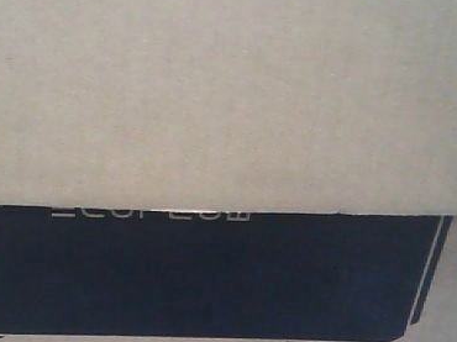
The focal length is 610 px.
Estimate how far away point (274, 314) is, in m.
0.28
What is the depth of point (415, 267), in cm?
27.1
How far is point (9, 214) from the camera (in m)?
0.25
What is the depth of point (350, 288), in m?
0.28
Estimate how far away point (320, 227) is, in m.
0.26
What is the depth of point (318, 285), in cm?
27.4
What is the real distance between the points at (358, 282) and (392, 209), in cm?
4.5
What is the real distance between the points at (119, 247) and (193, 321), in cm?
5.2
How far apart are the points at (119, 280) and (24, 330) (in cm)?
5.2
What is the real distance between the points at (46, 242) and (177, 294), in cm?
6.3
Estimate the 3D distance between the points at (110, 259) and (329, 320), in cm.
10.6
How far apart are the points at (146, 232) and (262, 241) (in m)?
0.05
